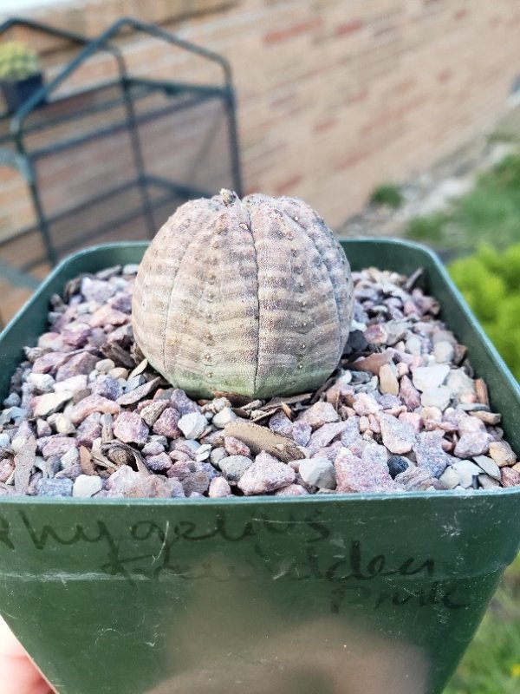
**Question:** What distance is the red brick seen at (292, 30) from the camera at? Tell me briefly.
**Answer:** About 260 cm.

